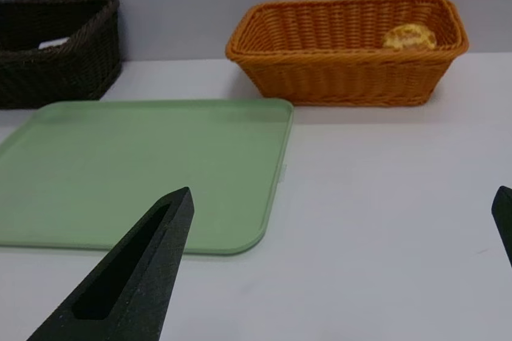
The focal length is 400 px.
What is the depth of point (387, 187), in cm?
41.6
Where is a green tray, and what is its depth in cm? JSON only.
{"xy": [68, 182], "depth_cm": 45.9}
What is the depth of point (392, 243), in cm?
36.4
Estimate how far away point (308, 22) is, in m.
0.594
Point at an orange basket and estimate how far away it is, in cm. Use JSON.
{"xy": [311, 55], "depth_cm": 45.4}
